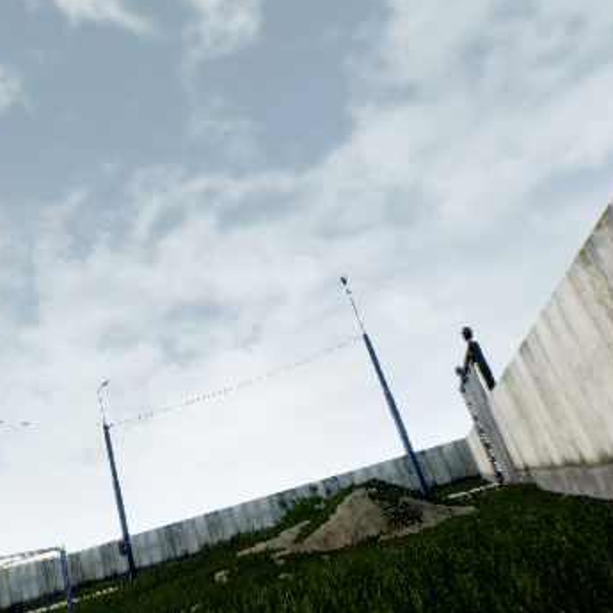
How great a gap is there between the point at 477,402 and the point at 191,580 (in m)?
19.5

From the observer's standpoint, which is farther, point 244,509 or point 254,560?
point 244,509

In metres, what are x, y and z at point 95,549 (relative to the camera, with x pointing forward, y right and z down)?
(50.67, -19.98, 22.88)

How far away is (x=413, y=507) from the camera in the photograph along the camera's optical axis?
64.8 feet

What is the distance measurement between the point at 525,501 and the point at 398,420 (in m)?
7.31

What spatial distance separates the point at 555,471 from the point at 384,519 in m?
5.36

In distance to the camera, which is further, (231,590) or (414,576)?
(231,590)

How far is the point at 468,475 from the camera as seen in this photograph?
46781mm

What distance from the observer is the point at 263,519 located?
4864 centimetres

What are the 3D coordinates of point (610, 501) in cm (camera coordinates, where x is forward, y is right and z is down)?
(1188, 555, 369)

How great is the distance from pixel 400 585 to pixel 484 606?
66.7 inches

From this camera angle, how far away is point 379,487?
73.2ft

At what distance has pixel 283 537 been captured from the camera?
796 inches

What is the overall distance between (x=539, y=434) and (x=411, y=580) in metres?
11.3

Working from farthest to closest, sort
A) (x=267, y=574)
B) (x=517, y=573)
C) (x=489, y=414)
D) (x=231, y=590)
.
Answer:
(x=489, y=414) → (x=267, y=574) → (x=231, y=590) → (x=517, y=573)

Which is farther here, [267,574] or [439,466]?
[439,466]

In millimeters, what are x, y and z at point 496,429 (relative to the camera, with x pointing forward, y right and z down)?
(26786, 8006, 5392)

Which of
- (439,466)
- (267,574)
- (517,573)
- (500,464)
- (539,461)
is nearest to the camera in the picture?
(517,573)

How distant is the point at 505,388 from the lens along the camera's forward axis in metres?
19.6

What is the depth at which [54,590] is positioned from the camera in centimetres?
4623

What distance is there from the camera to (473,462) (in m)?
47.0

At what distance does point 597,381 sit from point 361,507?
1131 centimetres

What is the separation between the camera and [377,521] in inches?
752
